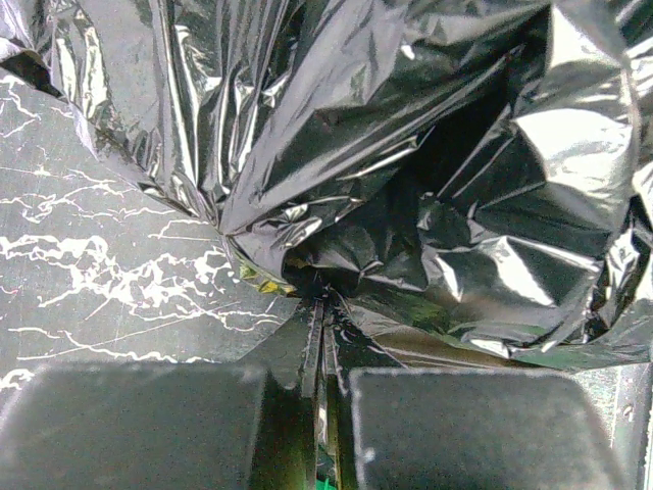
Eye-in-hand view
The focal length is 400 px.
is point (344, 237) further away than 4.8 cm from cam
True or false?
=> True.
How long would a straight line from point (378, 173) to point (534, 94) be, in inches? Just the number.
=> 1.5
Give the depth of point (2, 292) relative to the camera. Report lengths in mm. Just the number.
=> 395
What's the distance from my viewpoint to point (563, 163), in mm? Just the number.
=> 86
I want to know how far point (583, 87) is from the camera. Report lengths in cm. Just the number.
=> 8.2
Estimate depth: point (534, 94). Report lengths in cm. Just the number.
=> 8.6
